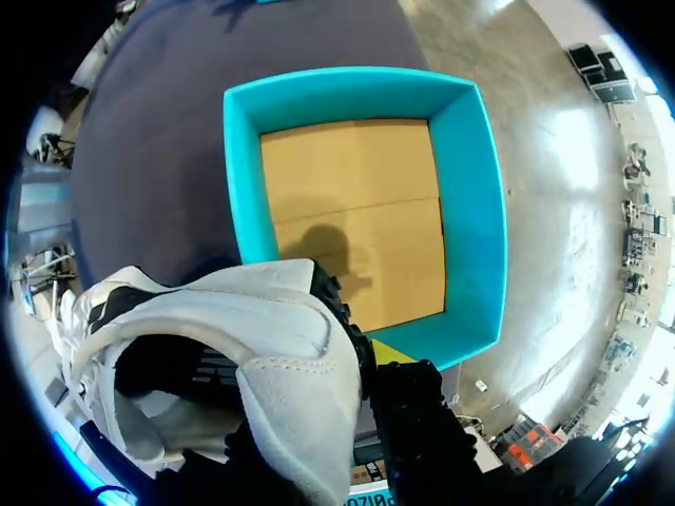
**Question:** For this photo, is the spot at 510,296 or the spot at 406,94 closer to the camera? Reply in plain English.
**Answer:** The spot at 406,94, I think.

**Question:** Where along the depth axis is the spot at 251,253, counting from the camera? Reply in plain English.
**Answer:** 20 cm.

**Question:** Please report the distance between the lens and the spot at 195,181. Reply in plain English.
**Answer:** 28 cm from the camera.

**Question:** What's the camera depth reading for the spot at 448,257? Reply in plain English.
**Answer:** Maybe 36 cm.

